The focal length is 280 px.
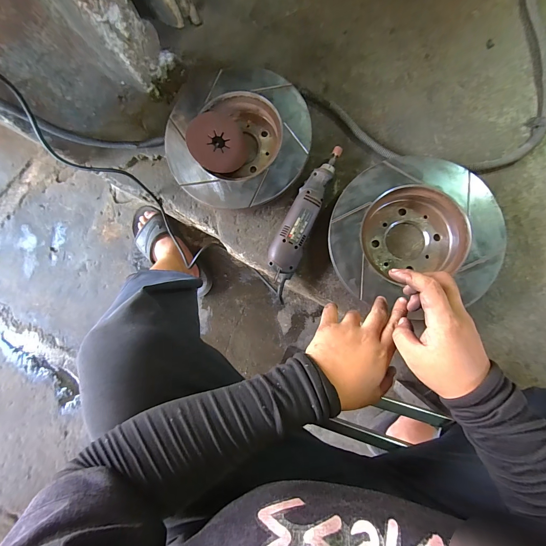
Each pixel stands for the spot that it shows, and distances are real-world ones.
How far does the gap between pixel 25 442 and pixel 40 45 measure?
0.967 m

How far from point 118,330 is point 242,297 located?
1.407 feet

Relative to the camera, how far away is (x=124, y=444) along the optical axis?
0.238 meters

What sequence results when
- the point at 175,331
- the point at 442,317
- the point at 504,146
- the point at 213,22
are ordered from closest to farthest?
the point at 442,317, the point at 175,331, the point at 504,146, the point at 213,22

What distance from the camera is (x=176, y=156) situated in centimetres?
48.5

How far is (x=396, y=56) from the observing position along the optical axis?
1.662 ft

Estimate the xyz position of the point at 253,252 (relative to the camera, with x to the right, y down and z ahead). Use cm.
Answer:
(-3.5, -3.8, 50.4)

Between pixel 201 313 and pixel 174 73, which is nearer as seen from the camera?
pixel 174 73

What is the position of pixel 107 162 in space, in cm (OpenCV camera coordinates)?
(-33.5, -22.3, 56.0)

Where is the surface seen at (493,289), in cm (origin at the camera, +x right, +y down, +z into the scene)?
(35.6, 2.7, 44.7)

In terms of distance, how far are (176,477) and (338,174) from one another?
0.485m

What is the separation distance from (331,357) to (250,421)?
0.102 meters

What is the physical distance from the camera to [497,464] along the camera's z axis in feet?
0.807

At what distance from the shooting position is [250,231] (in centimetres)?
50.8

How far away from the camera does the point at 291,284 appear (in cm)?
51.2

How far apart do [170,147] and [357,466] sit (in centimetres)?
56.7

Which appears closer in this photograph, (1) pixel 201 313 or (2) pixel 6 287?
(1) pixel 201 313

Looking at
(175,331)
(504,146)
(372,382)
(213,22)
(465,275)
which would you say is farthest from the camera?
(213,22)

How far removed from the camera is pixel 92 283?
78.5 centimetres

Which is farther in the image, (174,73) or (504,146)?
(174,73)

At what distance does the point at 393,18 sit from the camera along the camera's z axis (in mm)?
513

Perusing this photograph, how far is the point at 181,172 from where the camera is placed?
1.589 ft

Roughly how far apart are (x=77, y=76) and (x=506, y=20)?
751mm
